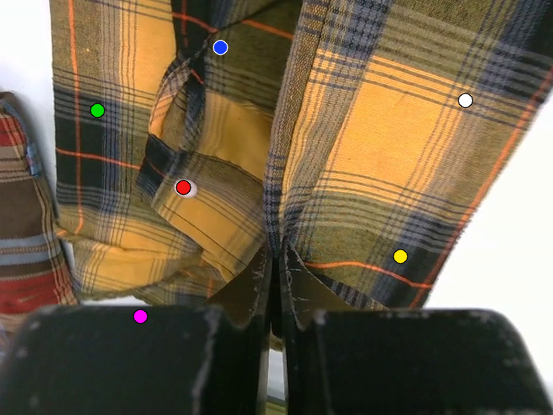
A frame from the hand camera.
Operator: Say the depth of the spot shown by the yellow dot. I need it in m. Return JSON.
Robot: {"answer_m": 0.176}
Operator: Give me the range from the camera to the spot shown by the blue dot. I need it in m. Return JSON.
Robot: {"answer_m": 0.170}
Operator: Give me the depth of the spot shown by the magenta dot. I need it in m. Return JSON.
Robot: {"answer_m": 0.036}
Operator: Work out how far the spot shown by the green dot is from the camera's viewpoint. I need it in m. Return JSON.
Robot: {"answer_m": 0.204}
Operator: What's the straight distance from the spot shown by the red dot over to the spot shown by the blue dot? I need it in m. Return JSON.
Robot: {"answer_m": 0.079}
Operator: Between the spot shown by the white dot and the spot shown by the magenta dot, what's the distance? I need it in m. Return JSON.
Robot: {"answer_m": 0.158}
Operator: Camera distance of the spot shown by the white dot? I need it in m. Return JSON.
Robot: {"answer_m": 0.147}
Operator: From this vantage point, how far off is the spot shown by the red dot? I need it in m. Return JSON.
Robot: {"answer_m": 0.199}
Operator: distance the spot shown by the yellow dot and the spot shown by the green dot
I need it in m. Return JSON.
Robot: {"answer_m": 0.193}
